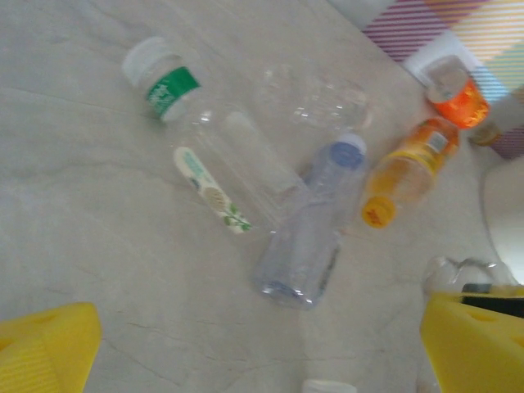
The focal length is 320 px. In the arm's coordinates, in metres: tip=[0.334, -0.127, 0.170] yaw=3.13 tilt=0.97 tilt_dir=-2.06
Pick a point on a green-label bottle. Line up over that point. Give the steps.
Green-label bottle: at (176, 94)
Where the gripper would land: (130, 320)
Offset right in the image ≈ -0.001 m
Offset up in the image ≈ 0.147 m
Image right, in the arm's axes = (cos(yaw), sin(yaw)) = (cos(3.13), sin(3.13)) = (-1.000, 0.012)
Image up, in the arm's axes = (-sin(yaw), cos(yaw)) = (-0.012, -1.000)
Move = offset right × image right + offset up × image up = -0.001 × (-1.000, 0.012) + 0.147 × (-0.012, -1.000) = (-0.001, -0.147) m
Target = tip + move = (0.334, -0.127) + (-0.001, -0.147) = (0.333, -0.274) m
Length of the move = √((-0.001)² + (-0.147)²) = 0.147 m
Already lined up (within 0.02 m)? 0.147 ≥ 0.02, so no
